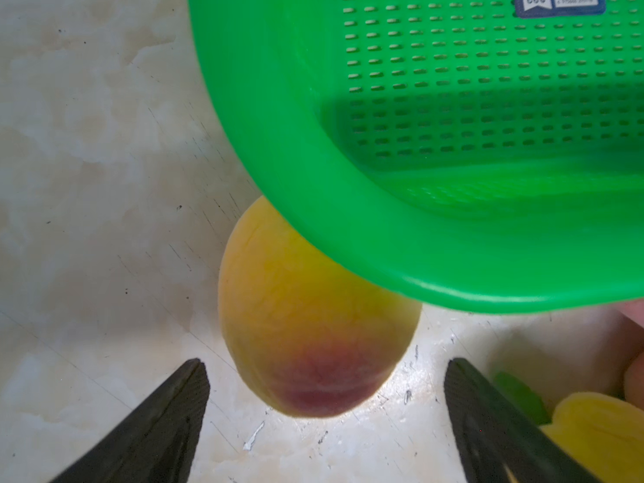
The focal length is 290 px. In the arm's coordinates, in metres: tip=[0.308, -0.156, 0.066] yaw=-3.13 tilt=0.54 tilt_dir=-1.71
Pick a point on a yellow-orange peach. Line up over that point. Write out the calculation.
Yellow-orange peach: at (308, 323)
Spot straight below the gripper: (321, 378)
Gap right in the image ≈ -0.005 m
Gap up in the image ≈ 0.021 m
Image right, in the arm's axes = (cos(yaw), sin(yaw)) = (cos(-3.13), sin(-3.13)) = (-1.000, -0.012)
Image up, in the arm's axes = (-sin(yaw), cos(yaw)) = (0.012, -1.000)
Move = gap right × image right + gap up × image up = -0.005 × (-1.000, -0.012) + 0.021 × (0.012, -1.000) = (0.005, -0.021) m
Target = tip + move = (0.308, -0.156) + (0.005, -0.021) = (0.313, -0.177) m
Distance to move = √(0.005² + (-0.021)²) = 0.022 m
Lined up before the move (within 0.02 m)? 0.022 ≥ 0.02, so no
